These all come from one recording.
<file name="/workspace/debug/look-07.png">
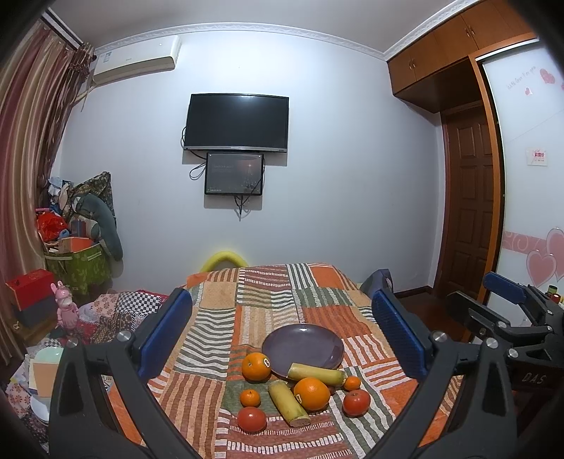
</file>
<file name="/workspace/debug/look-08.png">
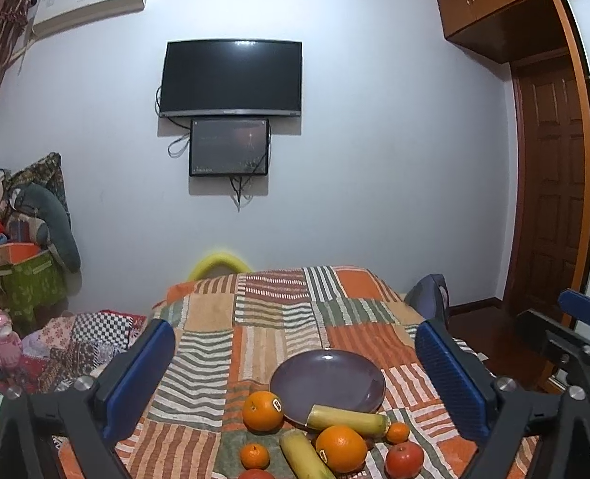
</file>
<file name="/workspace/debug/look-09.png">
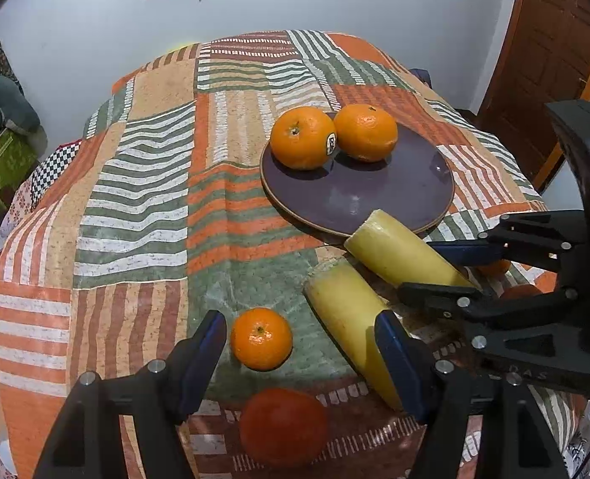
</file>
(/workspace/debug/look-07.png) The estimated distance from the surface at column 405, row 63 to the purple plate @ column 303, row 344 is two thousand two hundred forty-eight millimetres.
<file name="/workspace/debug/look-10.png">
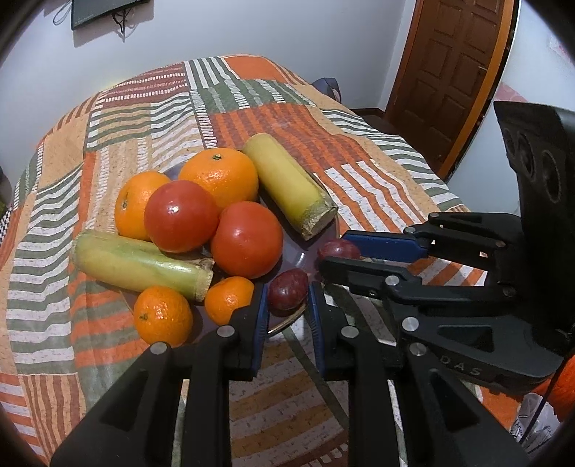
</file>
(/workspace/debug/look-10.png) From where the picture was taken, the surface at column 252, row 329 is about eighty-three millimetres away.
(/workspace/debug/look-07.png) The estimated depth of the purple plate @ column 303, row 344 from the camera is four hundred eighty-four millimetres.
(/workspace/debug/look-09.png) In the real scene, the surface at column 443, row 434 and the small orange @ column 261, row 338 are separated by one hundred nine millimetres, point to point.
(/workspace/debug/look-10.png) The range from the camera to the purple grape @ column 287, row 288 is one hundred nineteen millimetres.
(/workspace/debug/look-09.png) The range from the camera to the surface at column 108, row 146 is two hundred eighty-eight millimetres.
